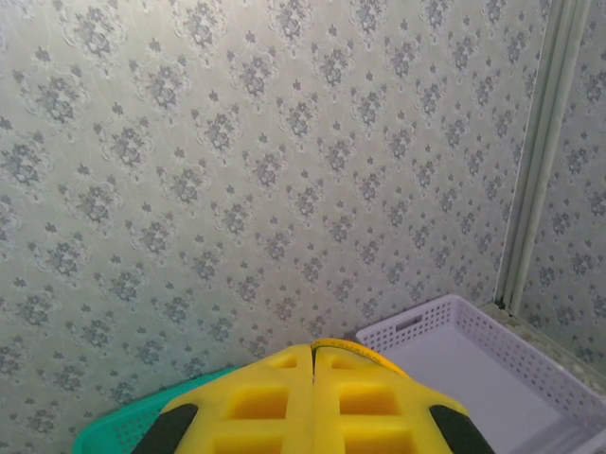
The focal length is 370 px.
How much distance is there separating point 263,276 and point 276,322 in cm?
10.3

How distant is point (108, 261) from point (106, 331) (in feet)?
0.39

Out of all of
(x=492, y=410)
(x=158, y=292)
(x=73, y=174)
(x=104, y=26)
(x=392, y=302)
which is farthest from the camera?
(x=392, y=302)

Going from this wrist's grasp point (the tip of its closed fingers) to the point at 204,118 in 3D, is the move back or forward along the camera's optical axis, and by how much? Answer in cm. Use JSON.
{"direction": "forward", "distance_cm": 39.3}

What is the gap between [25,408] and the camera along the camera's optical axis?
547 millimetres

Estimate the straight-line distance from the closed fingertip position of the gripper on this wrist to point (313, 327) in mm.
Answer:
637

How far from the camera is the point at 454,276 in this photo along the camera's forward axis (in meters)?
0.82

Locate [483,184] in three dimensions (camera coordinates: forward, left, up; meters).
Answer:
(0.736, -0.350, 0.085)

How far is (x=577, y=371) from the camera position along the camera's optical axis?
27.77 inches

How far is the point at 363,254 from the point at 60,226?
0.47 meters

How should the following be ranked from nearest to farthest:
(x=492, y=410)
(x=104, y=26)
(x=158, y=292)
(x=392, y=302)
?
1. (x=104, y=26)
2. (x=158, y=292)
3. (x=492, y=410)
4. (x=392, y=302)

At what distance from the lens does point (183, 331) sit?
600mm

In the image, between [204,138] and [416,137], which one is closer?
[204,138]

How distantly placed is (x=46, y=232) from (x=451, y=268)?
725 millimetres

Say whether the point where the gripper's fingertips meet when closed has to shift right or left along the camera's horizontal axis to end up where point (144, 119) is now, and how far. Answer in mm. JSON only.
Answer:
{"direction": "left", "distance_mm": 204}

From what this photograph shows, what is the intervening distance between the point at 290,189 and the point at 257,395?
0.51 m

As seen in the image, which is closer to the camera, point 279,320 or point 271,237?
point 271,237

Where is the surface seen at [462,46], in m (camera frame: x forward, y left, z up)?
(0.592, -0.249, 0.291)

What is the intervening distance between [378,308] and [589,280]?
41.1 cm

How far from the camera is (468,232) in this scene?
775mm

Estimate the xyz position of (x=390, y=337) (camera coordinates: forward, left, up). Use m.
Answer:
(0.741, -0.166, -0.219)

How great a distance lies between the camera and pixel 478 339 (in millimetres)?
747

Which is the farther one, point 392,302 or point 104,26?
point 392,302

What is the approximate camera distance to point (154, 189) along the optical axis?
49.7cm

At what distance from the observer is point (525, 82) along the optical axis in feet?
2.21

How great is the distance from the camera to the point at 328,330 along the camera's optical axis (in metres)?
0.73

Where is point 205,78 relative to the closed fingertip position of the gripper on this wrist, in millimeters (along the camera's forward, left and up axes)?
(374, 130, 224)
